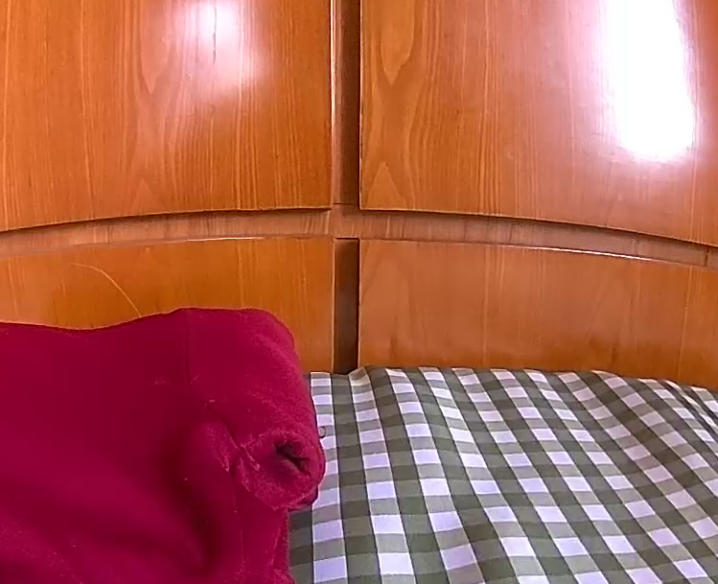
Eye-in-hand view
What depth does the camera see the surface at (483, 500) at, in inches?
Somewhere near 11.6 inches.
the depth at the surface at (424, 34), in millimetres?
457 millimetres, roughly.
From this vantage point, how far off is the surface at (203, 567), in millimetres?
Its depth is about 183 millimetres.
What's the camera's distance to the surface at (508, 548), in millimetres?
Estimated at 248 millimetres.
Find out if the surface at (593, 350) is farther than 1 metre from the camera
No.
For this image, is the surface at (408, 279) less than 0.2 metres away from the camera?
No.
